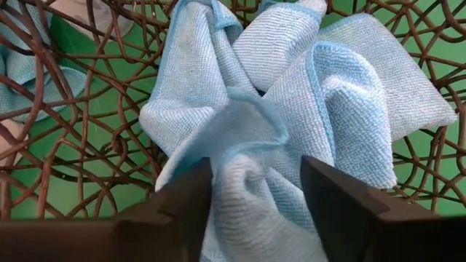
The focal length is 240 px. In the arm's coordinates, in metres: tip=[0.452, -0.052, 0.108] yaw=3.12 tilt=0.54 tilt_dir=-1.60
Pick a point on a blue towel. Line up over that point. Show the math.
Blue towel: at (17, 62)
Going straight down, the gripper lands at: (255, 170)
Error right in the picture ≈ -0.186 m
Error up in the picture ≈ 0.085 m
Picture right, in the arm's axes = (cos(yaw), sin(yaw)) = (cos(3.12), sin(3.12)) = (-1.000, 0.022)
Picture up, in the arm's axes = (-sin(yaw), cos(yaw)) = (-0.022, -1.000)
Move = error right × picture right + error up × picture up = -0.186 × (-1.000, 0.022) + 0.085 × (-0.022, -1.000) = (0.184, -0.089) m
Target = tip + move = (0.452, -0.052) + (0.184, -0.089) = (0.636, -0.141) m
Length of the move = √(0.184² + (-0.089)²) = 0.204 m
Already lined up (within 0.02 m)? 0.204 ≥ 0.02, so no
